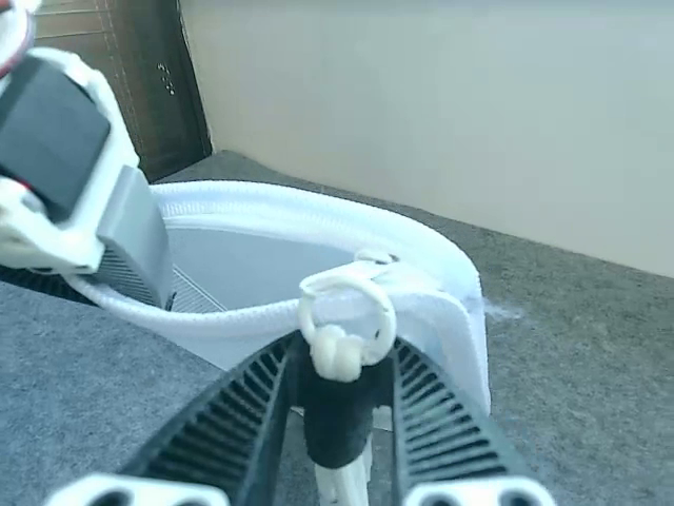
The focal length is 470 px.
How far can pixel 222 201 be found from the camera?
152mm

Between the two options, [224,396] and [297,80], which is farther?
[297,80]

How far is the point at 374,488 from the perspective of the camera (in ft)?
0.89

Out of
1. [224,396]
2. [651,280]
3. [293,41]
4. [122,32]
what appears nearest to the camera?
[224,396]

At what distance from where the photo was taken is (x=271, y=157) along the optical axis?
69.0 cm

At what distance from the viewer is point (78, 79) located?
11.1 cm

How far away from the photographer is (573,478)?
0.27m

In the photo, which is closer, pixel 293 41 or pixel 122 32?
pixel 293 41

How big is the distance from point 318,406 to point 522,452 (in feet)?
0.70

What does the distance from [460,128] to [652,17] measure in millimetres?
180

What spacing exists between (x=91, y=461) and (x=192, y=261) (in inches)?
8.39

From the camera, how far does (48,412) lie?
335 mm

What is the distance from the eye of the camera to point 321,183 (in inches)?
25.26

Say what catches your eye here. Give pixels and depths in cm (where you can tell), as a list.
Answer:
- white ring [312, 287]
- pale wall [474, 105]: 45.7 cm
- dark wooden panel [136, 84]: 67.7 cm

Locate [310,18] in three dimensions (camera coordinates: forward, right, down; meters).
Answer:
(0.533, -0.043, -0.262)

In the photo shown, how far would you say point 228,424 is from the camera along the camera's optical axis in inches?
3.57

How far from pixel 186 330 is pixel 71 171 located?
0.05 m

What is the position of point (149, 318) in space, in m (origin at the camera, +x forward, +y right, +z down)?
(0.133, -0.056, 0.018)
